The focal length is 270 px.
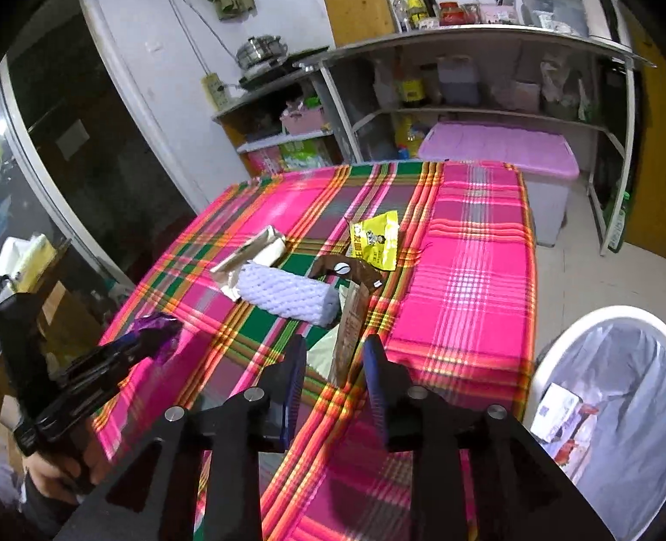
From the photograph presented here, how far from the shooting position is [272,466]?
14.6cm

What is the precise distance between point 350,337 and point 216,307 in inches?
7.14

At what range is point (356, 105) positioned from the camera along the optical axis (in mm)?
936

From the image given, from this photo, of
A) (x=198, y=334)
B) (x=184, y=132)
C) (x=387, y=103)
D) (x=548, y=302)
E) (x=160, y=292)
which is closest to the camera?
(x=198, y=334)

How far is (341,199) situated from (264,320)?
0.191 meters

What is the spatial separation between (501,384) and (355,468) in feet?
0.347

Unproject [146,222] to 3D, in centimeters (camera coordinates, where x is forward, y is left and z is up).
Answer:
(231.5, 200.6, 53.4)

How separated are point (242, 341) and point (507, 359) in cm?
22.4

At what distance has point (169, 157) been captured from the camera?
3.594ft

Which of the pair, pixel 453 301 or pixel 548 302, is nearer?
pixel 453 301

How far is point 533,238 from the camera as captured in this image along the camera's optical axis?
0.653ft

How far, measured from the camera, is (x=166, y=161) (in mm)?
1129

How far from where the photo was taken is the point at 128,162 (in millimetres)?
2010

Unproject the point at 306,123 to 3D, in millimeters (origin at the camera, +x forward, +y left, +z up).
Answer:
(954, 105, 595)

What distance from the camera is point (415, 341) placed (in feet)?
0.585

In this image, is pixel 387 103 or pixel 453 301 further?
pixel 387 103

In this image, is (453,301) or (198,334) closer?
(453,301)

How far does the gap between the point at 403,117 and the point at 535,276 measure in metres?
1.168

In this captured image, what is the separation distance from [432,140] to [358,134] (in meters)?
0.314

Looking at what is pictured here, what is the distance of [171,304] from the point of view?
33.5 cm

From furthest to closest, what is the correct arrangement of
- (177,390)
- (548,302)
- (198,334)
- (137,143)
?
(137,143) → (548,302) → (198,334) → (177,390)

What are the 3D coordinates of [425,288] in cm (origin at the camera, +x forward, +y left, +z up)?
(20.6, -7.5, -1.4)

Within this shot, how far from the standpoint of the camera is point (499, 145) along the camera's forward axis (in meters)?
0.667
